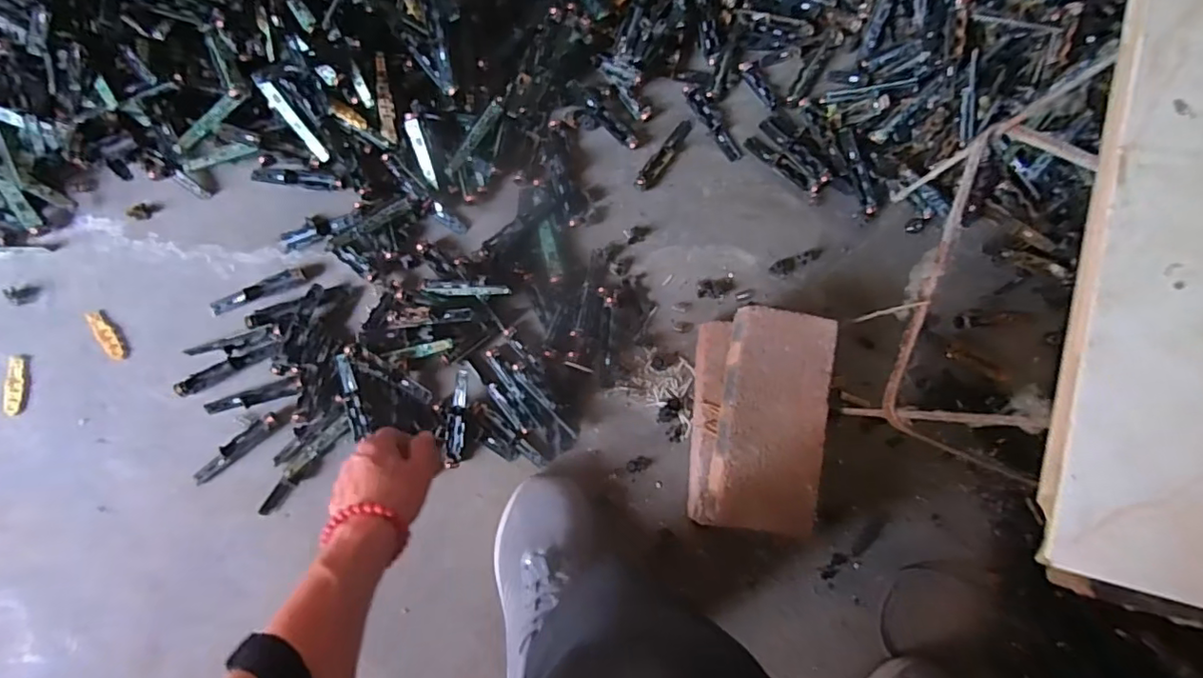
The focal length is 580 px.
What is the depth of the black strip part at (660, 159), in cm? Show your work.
Edges: (692, 122), (638, 188)
Real size ≈ 10.5 cm
Size in pixels = √((692 - 638)² + (188 - 122)²) = 85 px
Depth = focal length · real size / size in pixels = 580 · 10.5 / 85 = 71.6 cm
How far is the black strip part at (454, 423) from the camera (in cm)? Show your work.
Edges: (459, 369), (453, 468)
Real size ≈ 11.0 cm
Size in pixels = √((459 - 453)² + (468 - 369)²) = 99 px
Depth = focal length · real size / size in pixels = 580 · 11.0 / 99 = 64.4 cm
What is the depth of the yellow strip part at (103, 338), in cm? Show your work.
Edges: (92, 311), (121, 360)
Real size ≈ 6.2 cm
Size in pixels = √((121 - 92)² + (360 - 311)²) = 57 px
Depth = focal length · real size / size in pixels = 580 · 6.2 / 57 = 63.1 cm
